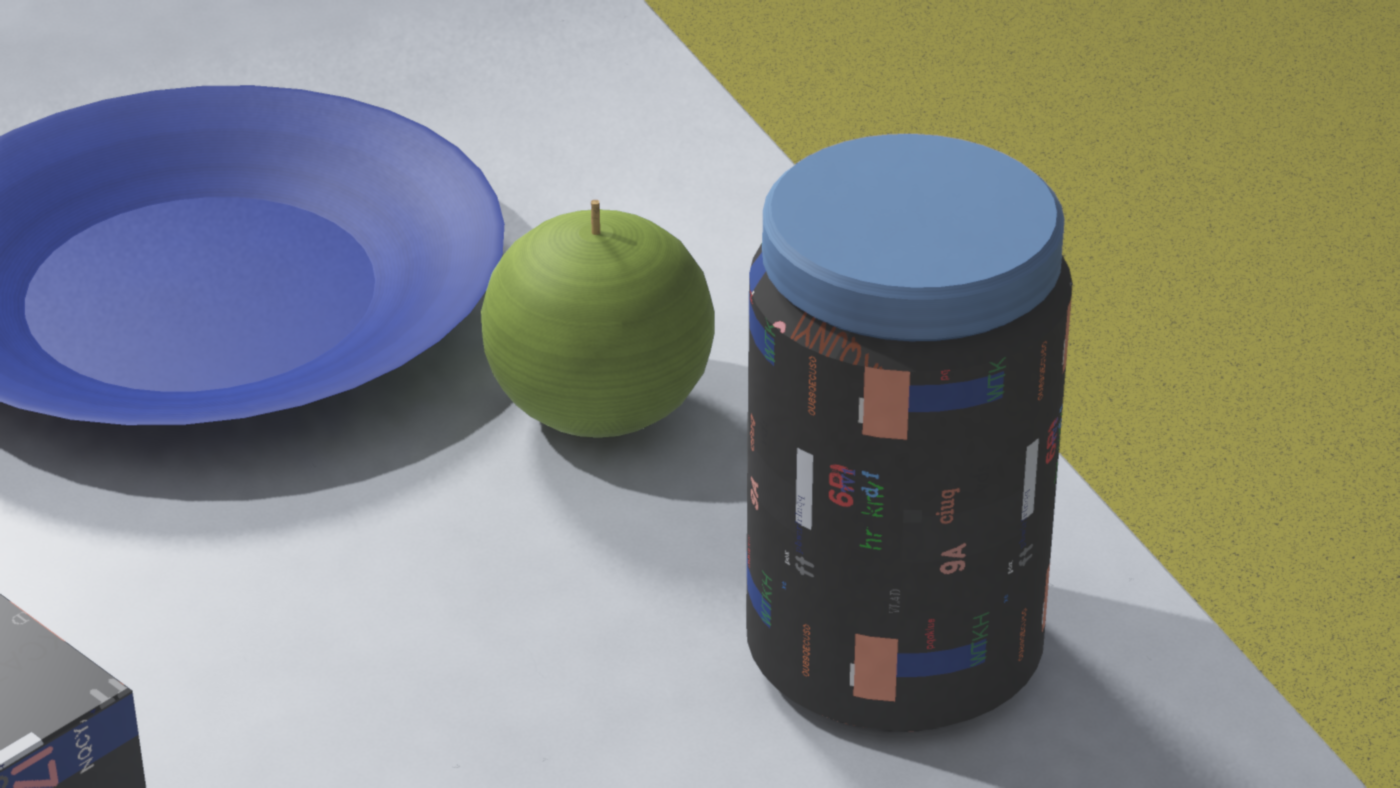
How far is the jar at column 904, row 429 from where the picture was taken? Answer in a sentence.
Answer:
It's about 73.9 cm away.
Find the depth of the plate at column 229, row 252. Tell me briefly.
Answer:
About 97.6 cm from the camera.
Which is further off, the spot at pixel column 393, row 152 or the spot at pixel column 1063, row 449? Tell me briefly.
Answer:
The spot at pixel column 1063, row 449.
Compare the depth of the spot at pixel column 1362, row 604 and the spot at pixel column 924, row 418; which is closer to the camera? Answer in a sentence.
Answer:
It looks like the spot at pixel column 924, row 418 is nearer.
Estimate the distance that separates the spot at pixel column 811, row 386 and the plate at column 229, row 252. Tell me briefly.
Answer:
Around 29.2 cm.
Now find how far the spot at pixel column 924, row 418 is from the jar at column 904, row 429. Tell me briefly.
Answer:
Roughly 0.6 cm.
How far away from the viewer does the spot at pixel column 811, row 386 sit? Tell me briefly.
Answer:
Around 74.3 cm.
